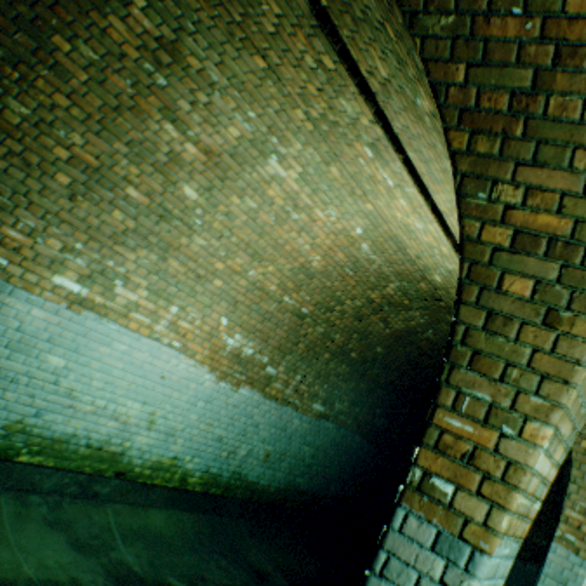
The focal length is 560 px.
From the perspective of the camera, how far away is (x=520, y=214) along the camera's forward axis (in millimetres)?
2267

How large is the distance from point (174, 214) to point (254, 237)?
102cm

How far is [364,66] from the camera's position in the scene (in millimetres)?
4126

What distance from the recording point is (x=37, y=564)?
17.9 feet

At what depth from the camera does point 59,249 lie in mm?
5872

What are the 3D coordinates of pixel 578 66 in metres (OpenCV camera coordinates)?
(1.11, -0.88, 2.04)

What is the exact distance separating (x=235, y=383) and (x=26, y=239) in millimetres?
3436

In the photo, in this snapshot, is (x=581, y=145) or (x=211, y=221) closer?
(x=581, y=145)

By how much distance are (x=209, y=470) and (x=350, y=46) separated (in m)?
6.25

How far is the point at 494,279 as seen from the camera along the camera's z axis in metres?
2.32

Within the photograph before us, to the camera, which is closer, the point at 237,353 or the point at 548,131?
the point at 548,131

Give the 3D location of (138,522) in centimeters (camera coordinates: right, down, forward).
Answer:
(-178, 277, 701)

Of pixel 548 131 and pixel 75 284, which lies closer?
pixel 548 131

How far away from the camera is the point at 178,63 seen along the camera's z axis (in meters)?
5.05

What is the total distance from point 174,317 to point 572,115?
5625mm

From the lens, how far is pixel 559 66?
2.10m

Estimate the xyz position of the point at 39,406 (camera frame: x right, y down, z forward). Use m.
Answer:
(-2.50, 1.17, 6.20)

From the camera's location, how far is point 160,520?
733cm

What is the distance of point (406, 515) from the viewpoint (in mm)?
2240

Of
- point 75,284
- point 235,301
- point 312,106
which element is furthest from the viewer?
point 235,301

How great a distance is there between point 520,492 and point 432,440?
16.8 inches

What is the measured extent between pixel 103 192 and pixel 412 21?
13.4 ft

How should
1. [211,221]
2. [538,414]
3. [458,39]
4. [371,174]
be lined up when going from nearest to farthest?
[538,414], [458,39], [371,174], [211,221]
